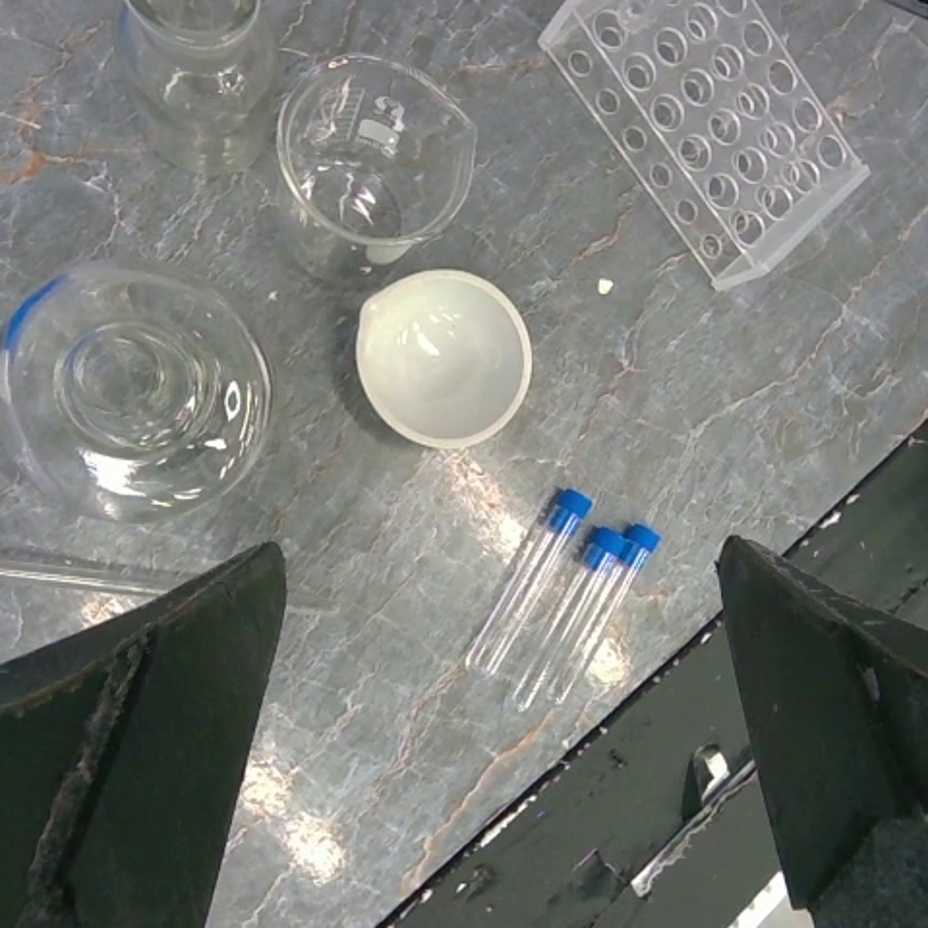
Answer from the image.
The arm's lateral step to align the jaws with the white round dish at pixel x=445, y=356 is 22 mm left.
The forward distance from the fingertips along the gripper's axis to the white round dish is 133 mm.
